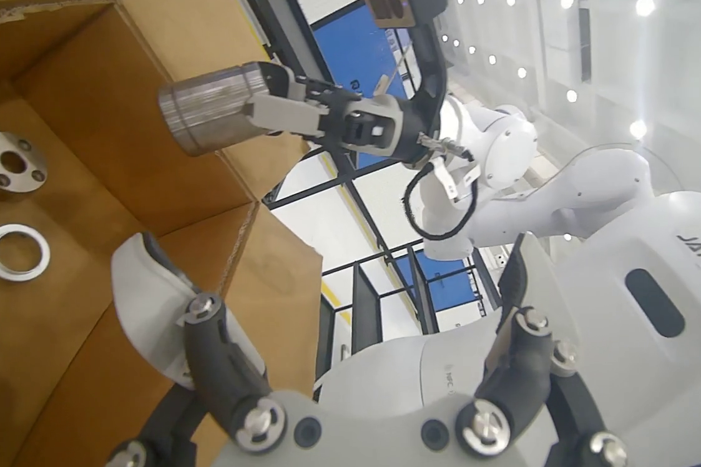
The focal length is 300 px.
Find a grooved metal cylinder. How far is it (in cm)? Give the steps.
Pixel: (205, 110)
Edges: (206, 73), (228, 145)
Span in the image = √((228 - 206)² + (145 - 73)²) = 75 px
Actual span ≈ 5.1 cm
Distance from the camera = focal length × actual span / span in the image = 300 × 5.1 / 75 = 20.4 cm
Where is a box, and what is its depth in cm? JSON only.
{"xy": [82, 58], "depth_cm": 25.7}
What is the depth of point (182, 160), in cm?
32.4
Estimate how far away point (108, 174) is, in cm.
32.6
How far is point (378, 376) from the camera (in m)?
0.419
